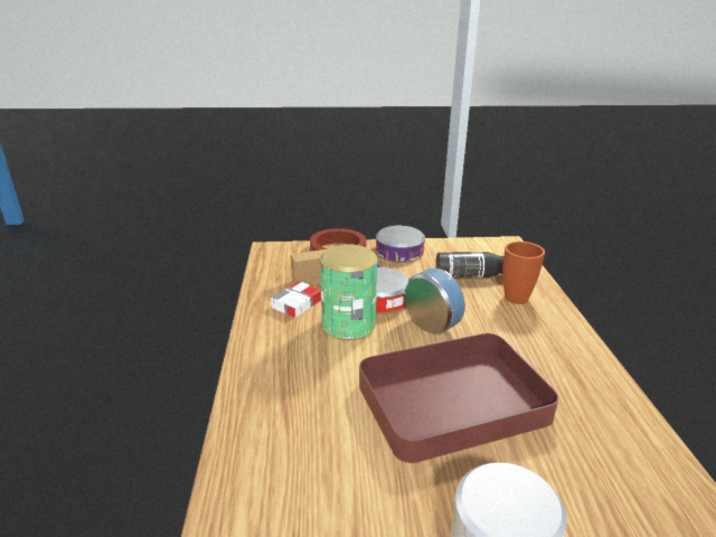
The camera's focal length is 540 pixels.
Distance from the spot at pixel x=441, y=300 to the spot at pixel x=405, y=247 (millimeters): 225
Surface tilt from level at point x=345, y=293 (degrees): 90
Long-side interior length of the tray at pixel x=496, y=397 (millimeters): 187
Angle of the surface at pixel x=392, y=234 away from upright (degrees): 90
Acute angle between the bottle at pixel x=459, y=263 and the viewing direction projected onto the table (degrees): 88
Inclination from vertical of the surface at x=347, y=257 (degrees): 90
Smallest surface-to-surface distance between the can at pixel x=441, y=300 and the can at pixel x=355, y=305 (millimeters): 41
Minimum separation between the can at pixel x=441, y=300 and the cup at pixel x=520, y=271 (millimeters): 110
